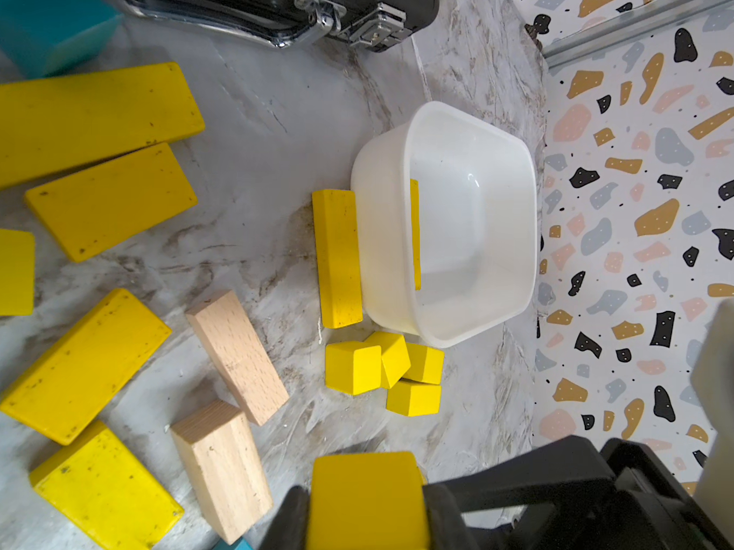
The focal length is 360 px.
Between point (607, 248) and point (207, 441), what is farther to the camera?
point (607, 248)

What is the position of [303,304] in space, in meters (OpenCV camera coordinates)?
(-0.044, 0.020, 0.251)

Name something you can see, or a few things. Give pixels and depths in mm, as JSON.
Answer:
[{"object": "white bin", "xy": [473, 131], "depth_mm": 308}, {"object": "yellow block", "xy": [364, 499], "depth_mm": 85}, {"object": "yellow bar", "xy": [335, 255], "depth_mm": 253}]

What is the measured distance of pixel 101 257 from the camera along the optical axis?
168 millimetres

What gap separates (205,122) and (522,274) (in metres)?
0.34

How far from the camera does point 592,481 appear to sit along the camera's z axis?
114mm

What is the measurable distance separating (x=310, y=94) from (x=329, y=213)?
7.7cm

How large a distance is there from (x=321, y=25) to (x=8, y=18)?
136mm

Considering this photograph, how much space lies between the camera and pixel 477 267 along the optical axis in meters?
0.44

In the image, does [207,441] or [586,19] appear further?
[586,19]

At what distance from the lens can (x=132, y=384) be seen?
17.5 cm

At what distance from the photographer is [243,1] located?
0.654 feet

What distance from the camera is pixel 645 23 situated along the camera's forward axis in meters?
0.58

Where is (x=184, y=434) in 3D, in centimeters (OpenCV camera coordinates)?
(-9.1, 7.4, 17.6)

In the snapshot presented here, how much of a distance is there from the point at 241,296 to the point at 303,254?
0.05m

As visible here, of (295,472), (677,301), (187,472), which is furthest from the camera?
(677,301)

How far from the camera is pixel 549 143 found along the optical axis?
673mm

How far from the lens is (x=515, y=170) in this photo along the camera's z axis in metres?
0.40
